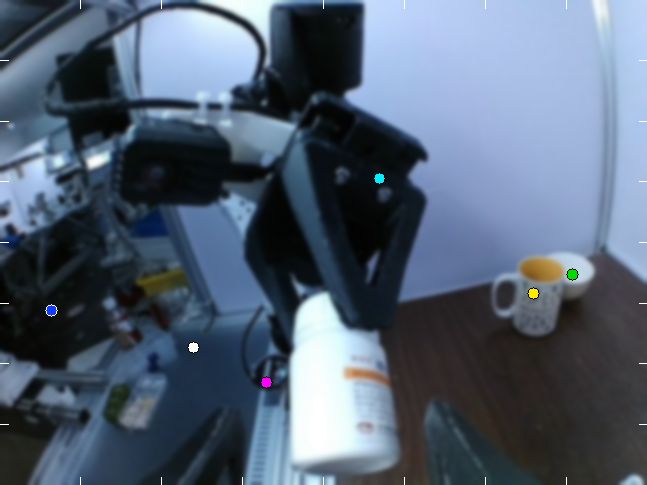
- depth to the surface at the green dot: 56.1 cm
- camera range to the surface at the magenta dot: 57.0 cm
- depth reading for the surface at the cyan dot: 14.8 cm
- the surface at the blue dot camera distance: 260.3 cm
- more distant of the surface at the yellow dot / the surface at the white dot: the surface at the white dot
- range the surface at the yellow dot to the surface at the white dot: 67.5 cm
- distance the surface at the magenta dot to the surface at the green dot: 62.1 cm
